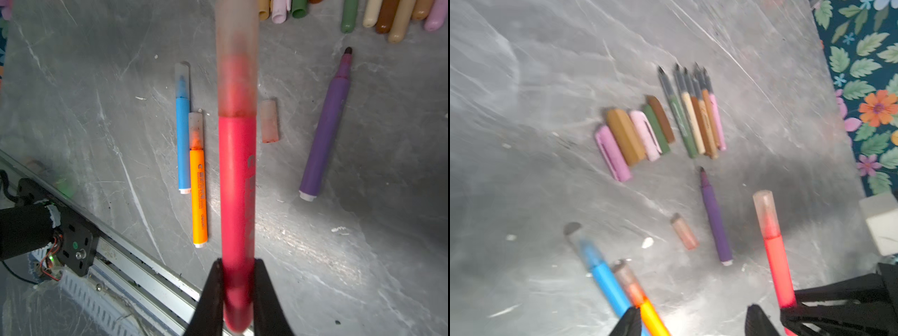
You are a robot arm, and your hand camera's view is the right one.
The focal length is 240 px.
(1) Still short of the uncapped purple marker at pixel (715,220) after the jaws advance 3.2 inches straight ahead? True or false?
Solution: true
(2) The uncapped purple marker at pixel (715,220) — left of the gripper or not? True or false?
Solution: false
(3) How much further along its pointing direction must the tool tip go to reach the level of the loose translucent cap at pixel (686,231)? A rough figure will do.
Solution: 16 centimeters
